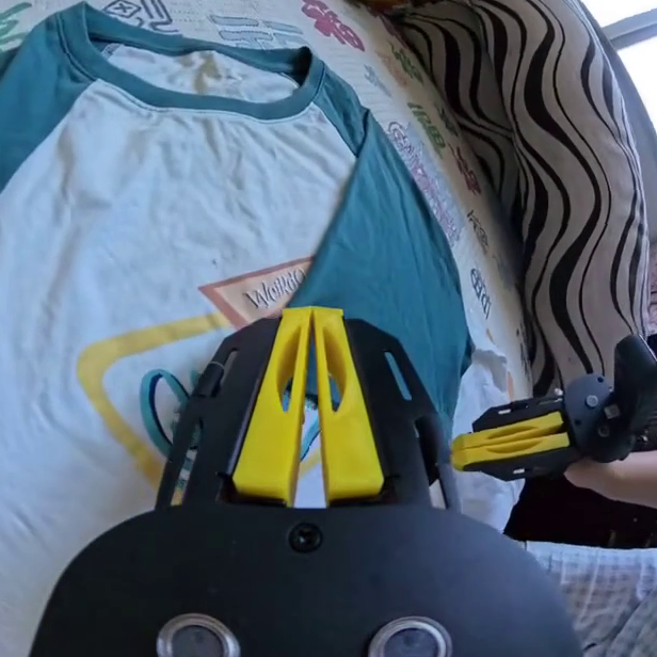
The distance from the camera to the point at (115,286) is 0.106 m.
For the point at (432,318) versus the point at (279,118), the deeper object is the point at (432,318).
The vector from the point at (464,336) to the point at (279,118) has a length of 0.259 m.
The point at (363,299) is at a depth of 0.203 m.
The camera sees the point at (464,336) at a depth of 0.292 m.
The camera is separated from the point at (423,90) by 0.479 m.
